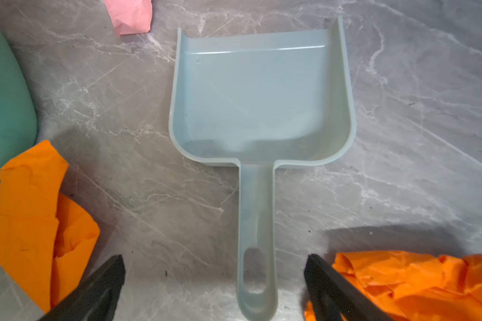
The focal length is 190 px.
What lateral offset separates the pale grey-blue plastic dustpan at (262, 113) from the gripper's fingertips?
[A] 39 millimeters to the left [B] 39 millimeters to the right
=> B
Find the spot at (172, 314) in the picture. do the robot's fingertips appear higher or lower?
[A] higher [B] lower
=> A
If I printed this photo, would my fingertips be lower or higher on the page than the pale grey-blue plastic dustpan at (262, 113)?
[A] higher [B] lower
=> B
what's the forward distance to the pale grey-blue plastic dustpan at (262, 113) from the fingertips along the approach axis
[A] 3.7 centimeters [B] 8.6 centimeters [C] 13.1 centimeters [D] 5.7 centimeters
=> B
